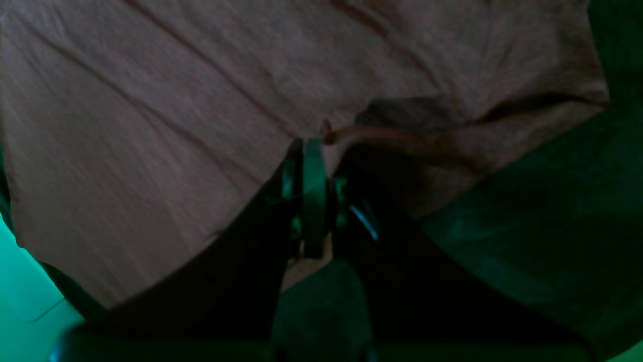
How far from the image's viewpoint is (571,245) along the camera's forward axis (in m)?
0.120

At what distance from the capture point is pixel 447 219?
136 millimetres

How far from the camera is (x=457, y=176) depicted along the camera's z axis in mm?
121

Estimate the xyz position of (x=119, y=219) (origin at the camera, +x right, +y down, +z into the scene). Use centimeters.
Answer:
(-22.4, 4.3, 30.5)

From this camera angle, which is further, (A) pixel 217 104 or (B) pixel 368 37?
(A) pixel 217 104

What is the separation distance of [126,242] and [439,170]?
360 millimetres

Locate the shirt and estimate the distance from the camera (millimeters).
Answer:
(151, 101), 193 millimeters

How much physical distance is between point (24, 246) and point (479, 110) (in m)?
0.834

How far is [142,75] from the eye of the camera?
0.605ft

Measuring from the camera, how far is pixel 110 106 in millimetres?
217

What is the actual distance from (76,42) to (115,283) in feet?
1.191

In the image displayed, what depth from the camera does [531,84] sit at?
0.099 m

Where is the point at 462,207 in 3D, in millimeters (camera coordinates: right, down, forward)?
(67, 13, 132)

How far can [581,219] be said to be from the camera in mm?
114

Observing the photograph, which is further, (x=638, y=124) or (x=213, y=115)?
(x=213, y=115)

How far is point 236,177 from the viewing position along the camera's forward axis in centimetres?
19.2

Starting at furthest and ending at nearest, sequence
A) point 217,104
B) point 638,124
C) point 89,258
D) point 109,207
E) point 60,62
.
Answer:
point 89,258
point 109,207
point 60,62
point 217,104
point 638,124

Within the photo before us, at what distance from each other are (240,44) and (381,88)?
0.077m
